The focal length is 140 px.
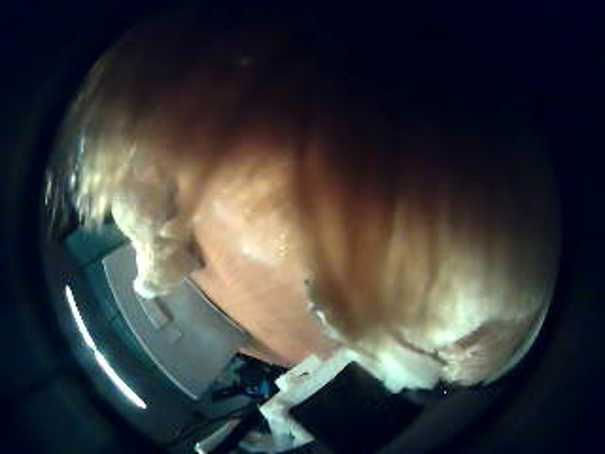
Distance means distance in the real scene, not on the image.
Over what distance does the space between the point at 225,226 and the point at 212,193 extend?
2.8cm

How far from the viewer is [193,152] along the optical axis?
0.094 meters

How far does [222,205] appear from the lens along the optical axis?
0.100 m

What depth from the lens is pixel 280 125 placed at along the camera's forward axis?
0.062m

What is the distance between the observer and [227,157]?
81mm

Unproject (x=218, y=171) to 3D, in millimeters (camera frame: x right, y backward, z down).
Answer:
(-58, -89, -37)

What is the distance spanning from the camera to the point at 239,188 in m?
0.087

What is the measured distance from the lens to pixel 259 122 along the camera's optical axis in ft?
0.212

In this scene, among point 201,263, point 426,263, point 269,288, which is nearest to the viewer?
point 426,263

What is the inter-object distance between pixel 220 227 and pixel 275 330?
143mm

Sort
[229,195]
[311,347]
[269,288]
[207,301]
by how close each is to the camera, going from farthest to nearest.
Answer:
[207,301]
[311,347]
[269,288]
[229,195]

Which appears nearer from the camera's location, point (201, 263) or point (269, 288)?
point (269, 288)

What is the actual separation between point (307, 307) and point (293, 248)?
2.24 inches

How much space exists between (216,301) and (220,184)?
0.727 feet

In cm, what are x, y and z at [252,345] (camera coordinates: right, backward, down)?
(-11.1, -25.5, 28.7)

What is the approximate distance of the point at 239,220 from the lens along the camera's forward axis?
0.321ft

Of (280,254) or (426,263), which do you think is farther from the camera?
(280,254)

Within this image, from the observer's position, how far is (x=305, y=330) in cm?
12.3

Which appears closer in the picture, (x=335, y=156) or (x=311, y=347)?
(x=335, y=156)

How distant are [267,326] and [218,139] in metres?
0.208

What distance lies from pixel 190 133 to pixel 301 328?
0.700ft

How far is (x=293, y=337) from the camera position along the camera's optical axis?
0.142 m

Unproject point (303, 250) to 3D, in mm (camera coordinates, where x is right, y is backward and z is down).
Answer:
(2, -84, 17)
